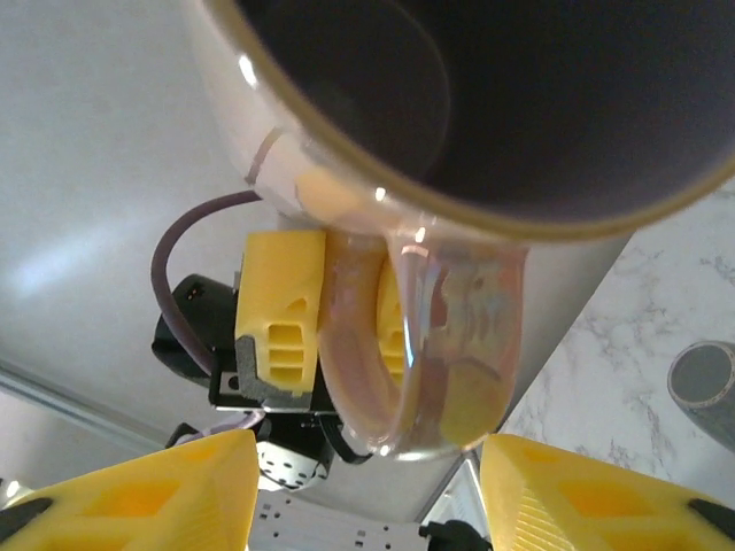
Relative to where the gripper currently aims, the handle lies 2 centimetres right and 4 centimetres up.
